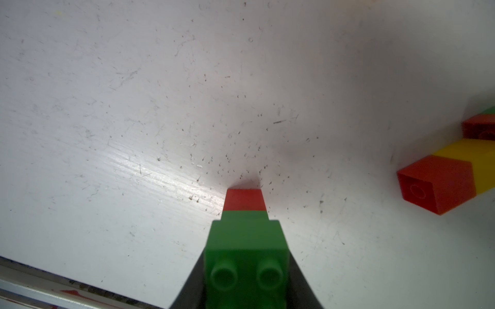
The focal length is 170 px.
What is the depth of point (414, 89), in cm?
16.4
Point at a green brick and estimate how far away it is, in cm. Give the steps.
Position in the image: (246, 249)
Edge pixels: (204, 259), (288, 259)
Size in pixels = 288 - 204 = 84 px
True size ≈ 3.1 cm
Distance from the camera = focal length × true size / size in pixels = 170 × 3.1 / 84 = 6.3 cm
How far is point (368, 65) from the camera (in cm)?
15.6
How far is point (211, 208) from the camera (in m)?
0.16
